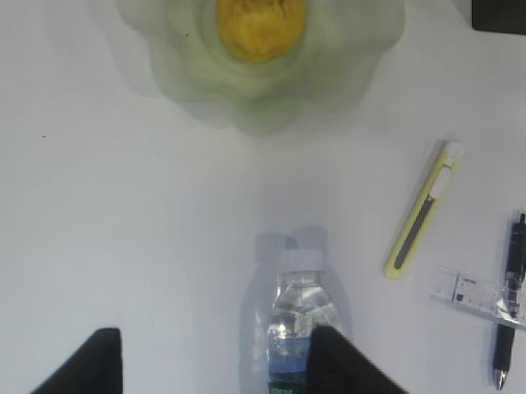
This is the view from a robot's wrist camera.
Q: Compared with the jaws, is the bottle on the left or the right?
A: right
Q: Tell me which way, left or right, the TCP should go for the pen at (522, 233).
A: right
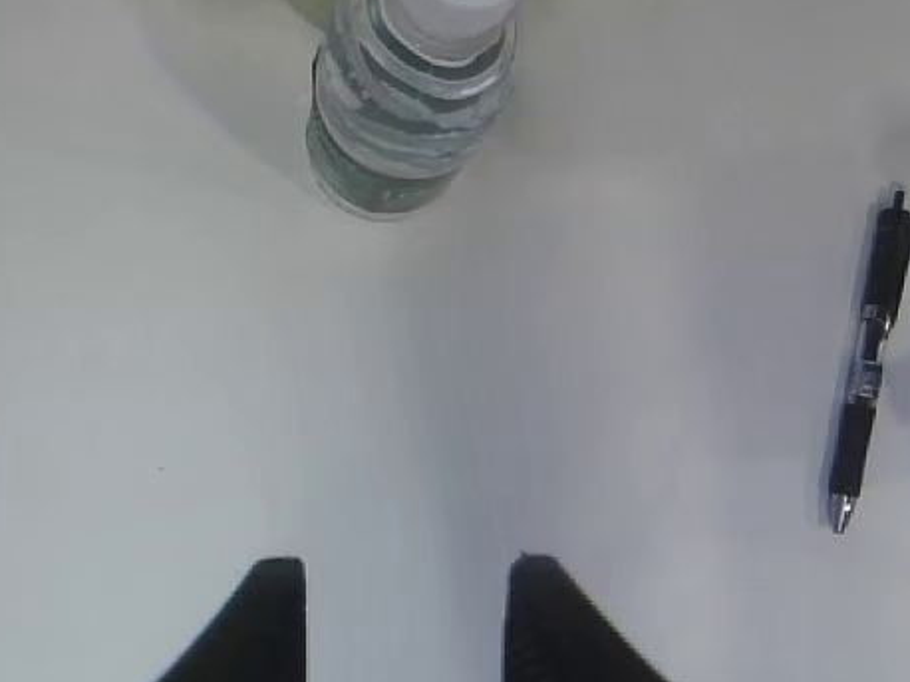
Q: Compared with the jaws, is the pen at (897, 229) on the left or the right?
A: right
